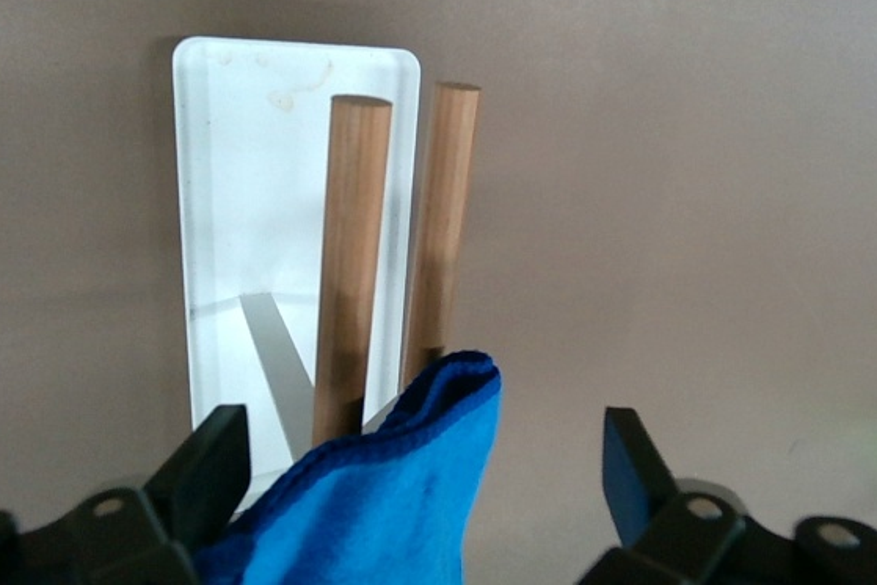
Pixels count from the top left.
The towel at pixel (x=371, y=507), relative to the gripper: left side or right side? Left.
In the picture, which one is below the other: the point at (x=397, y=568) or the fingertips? The point at (x=397, y=568).
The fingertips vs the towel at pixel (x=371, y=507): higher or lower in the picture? Higher.
